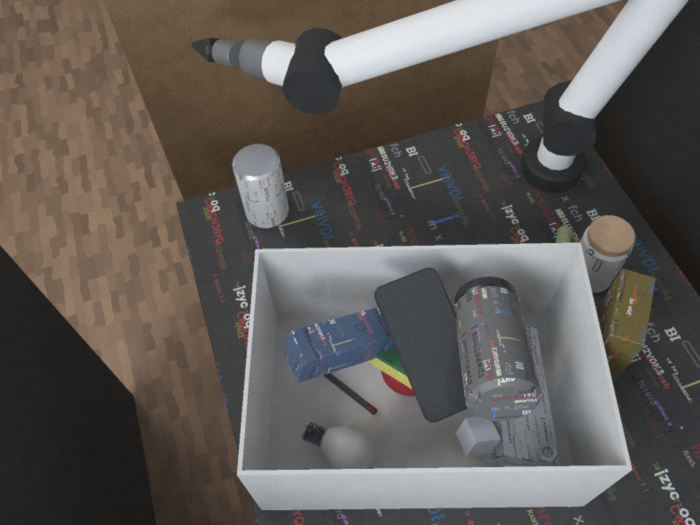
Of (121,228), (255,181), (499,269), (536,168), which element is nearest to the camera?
(499,269)

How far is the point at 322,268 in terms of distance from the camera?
80.2 cm

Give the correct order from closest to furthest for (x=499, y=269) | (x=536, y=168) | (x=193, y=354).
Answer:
(x=499, y=269), (x=536, y=168), (x=193, y=354)

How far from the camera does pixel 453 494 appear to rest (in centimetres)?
71.7

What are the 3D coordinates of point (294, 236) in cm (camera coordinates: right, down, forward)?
(-8.3, -3.9, 98.5)

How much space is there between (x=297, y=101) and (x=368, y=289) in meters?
0.26

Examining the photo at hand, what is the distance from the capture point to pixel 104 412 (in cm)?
126.7

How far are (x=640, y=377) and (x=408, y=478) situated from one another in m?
0.39

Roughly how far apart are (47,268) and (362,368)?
47.43 inches

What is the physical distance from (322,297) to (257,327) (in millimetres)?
137

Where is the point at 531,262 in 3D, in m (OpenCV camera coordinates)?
(0.220, 0.001, 0.794)

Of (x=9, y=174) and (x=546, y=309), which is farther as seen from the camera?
(x=9, y=174)

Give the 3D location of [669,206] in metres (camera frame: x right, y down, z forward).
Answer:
(0.519, -0.090, 1.067)

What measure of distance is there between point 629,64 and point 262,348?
56.9cm

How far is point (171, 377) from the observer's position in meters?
1.57

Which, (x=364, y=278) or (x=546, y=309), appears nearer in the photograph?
(x=364, y=278)

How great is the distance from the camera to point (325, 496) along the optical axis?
720 millimetres

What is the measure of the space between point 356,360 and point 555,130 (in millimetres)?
434

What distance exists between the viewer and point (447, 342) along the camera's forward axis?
724 millimetres

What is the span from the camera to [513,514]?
2.530 feet

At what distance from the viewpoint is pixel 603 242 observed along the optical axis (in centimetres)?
83.6

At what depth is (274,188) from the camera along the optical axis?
36.29 inches

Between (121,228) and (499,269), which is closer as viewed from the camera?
(499,269)
